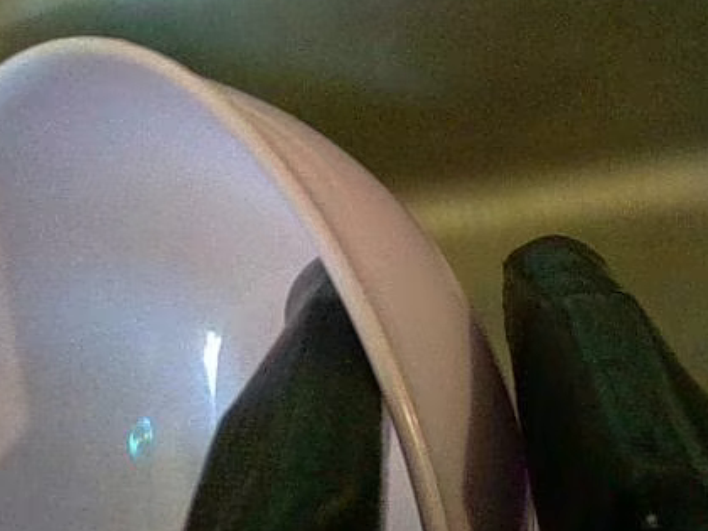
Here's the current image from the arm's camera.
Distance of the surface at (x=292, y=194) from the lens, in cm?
Maybe 6.9 centimetres.
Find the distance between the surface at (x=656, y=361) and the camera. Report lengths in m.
The depth is 0.063 metres.
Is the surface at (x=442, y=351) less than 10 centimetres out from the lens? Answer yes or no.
yes
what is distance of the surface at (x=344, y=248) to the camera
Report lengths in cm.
Approximately 6.8 centimetres.
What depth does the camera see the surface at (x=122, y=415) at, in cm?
It's 16.2 centimetres away.
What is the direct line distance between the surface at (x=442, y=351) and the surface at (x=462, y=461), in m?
I'd say 0.011 metres.
